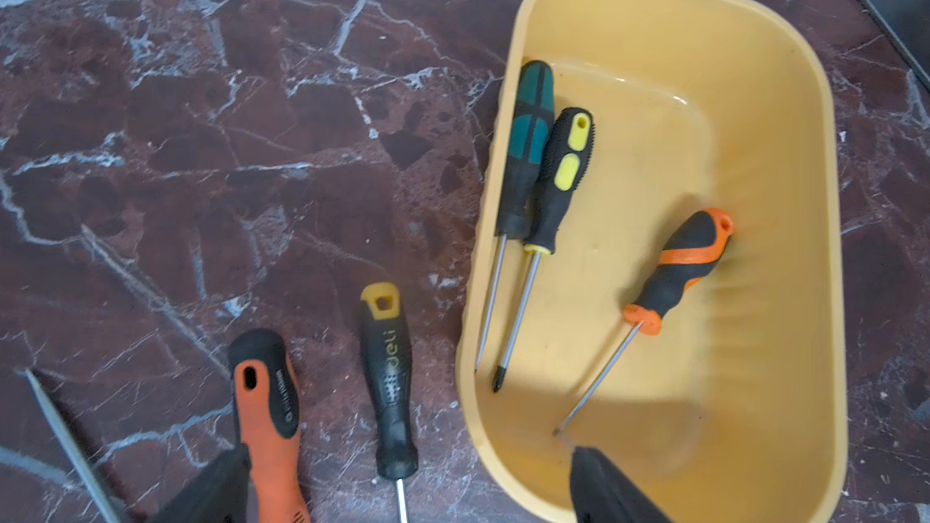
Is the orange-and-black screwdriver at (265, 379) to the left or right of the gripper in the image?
left
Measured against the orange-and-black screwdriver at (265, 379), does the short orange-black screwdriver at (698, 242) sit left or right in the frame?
right
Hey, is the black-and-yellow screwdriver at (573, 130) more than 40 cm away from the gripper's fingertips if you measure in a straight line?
nope
